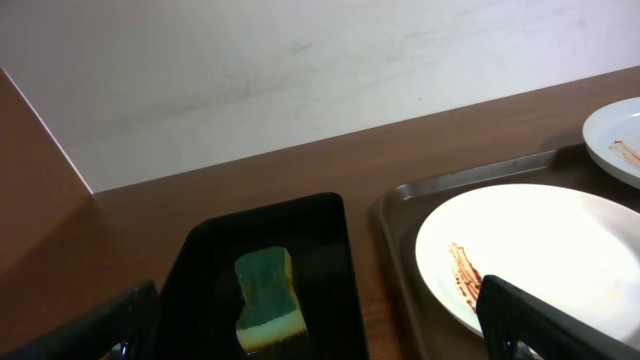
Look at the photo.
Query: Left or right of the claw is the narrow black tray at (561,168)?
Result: right
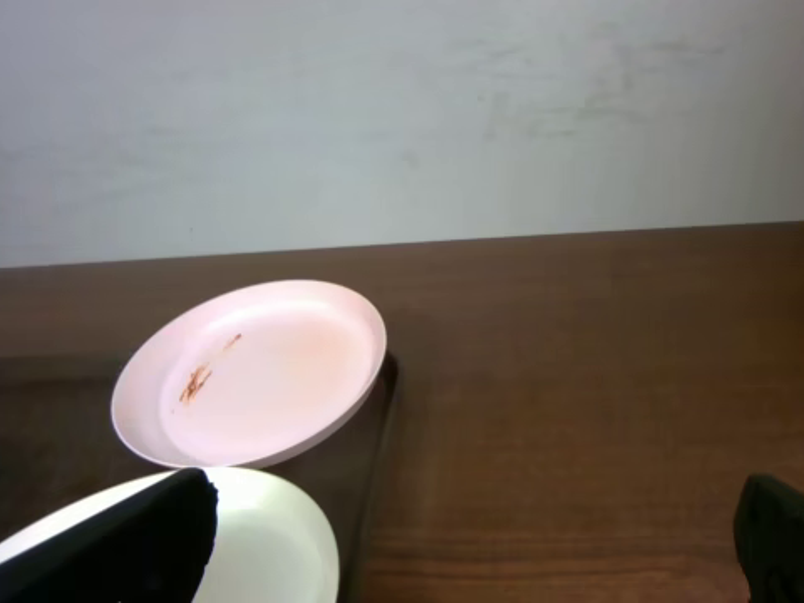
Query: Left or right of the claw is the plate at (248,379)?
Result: left
